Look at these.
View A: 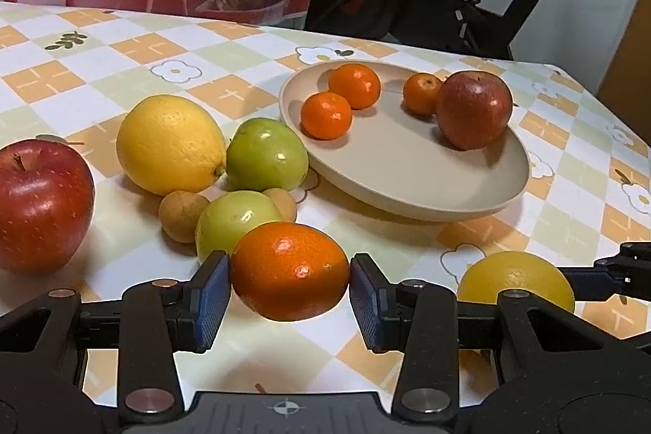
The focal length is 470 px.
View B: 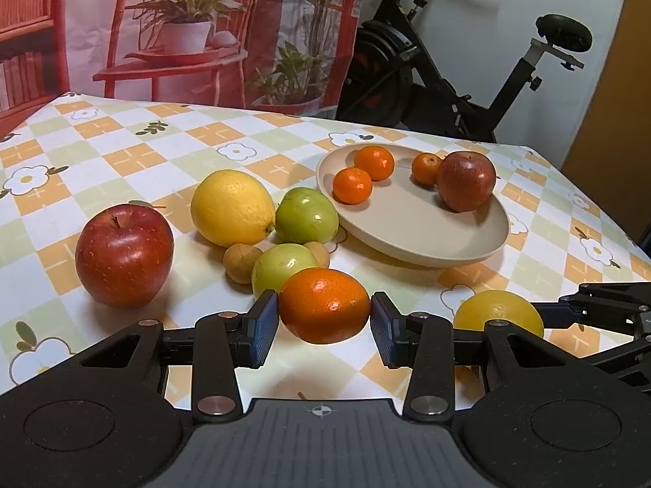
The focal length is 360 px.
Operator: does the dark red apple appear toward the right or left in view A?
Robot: left
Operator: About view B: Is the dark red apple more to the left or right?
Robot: left
